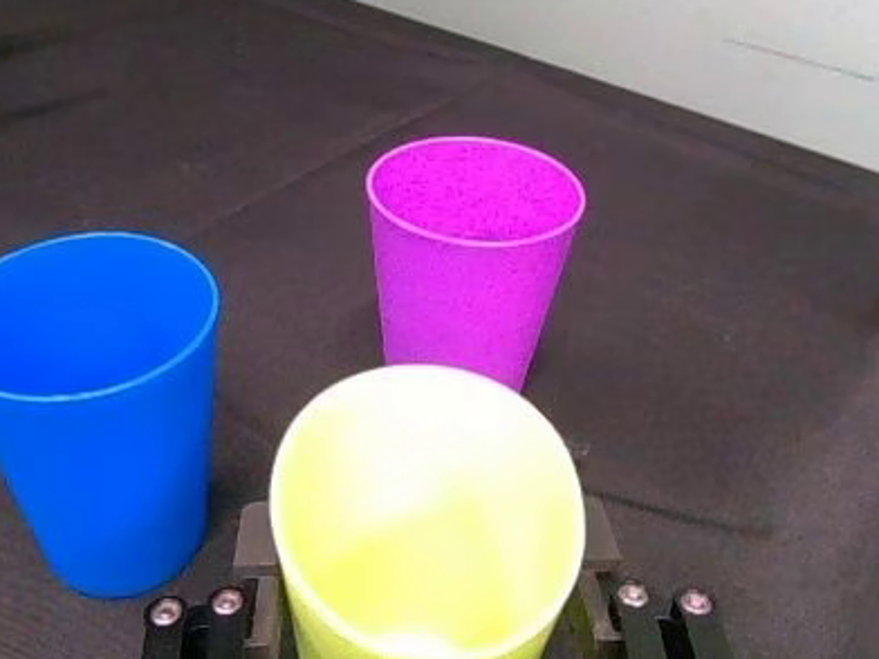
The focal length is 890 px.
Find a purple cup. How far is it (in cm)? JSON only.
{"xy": [478, 216], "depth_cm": 30.0}
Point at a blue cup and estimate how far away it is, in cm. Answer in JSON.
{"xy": [79, 339], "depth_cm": 24.5}
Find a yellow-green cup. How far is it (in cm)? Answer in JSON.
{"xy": [429, 509], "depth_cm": 18.3}
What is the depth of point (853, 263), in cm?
37.5
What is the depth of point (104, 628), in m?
0.228
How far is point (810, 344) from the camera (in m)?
0.331
